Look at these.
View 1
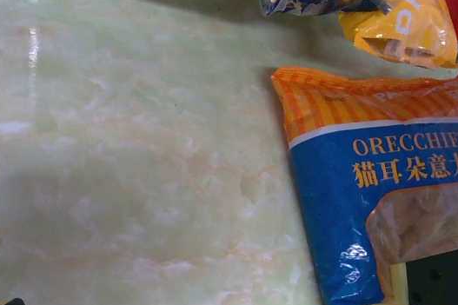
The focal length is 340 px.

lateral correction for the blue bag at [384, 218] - 0.12 m right.
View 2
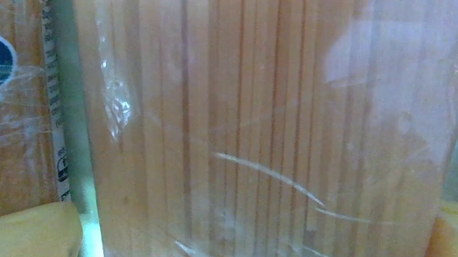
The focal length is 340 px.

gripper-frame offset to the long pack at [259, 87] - 0.00 m right, then 0.04 m up, then 0.01 m back.
